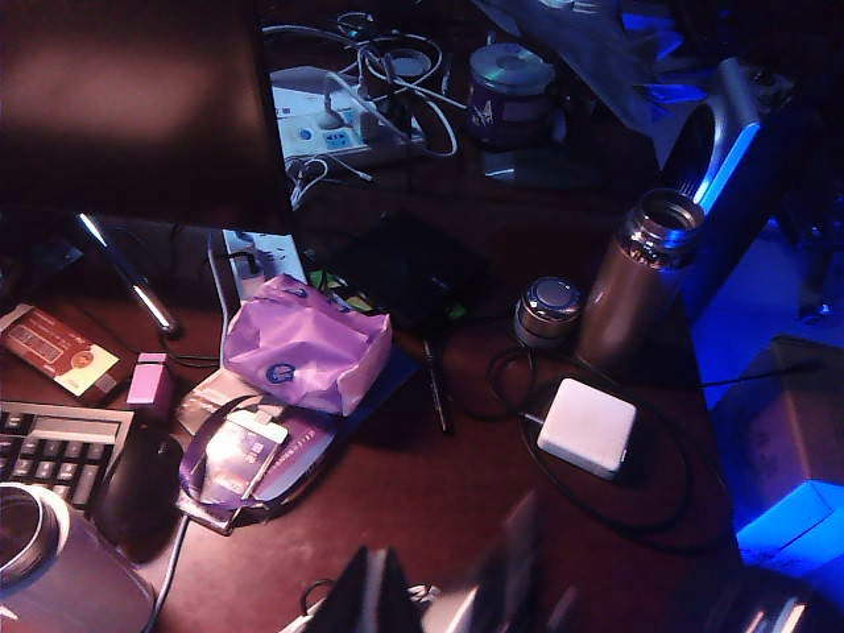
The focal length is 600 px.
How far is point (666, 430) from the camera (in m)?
0.62
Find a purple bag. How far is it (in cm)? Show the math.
Position in the image: (303, 348)
Edge pixels: (233, 317), (376, 375)
Size in the image = sqrt((376 - 233)**2 + (375 - 317)**2) = 154 px
True size ~ 14.6 cm
Distance from the camera = focal length * true size / size in the image = 600 * 14.6 / 154 = 56.9 cm
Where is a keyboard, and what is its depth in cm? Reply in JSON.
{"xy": [57, 447], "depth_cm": 53.3}
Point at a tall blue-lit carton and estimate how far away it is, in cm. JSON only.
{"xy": [778, 422], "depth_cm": 62.9}
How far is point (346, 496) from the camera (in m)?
0.56
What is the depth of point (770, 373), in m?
0.65
